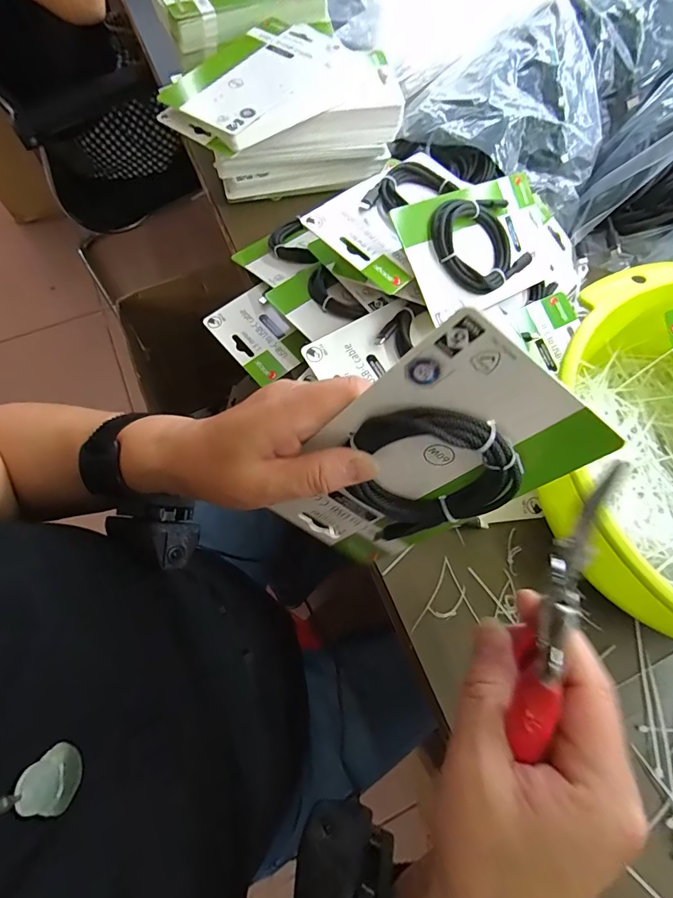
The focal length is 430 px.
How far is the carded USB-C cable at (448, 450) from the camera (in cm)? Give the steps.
Opposite edges: (340, 551), (547, 372)
Physical size ≈ 14.3 cm
Size in the image = √((547 − 340)² + (551 − 372)²) = 274 px
Depth = focal length × physical size ÷ size in the image = 430 × 14.3 ÷ 274 = 22.4 cm
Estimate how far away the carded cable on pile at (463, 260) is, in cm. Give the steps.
Opposite edges: (406, 258), (545, 218)
Physical size ≈ 12.7 cm
Size in the image = √((545 − 406)² + (258 − 218)²) = 145 px
Depth = focal length × physical size ÷ size in the image = 430 × 12.7 ÷ 145 = 37.7 cm
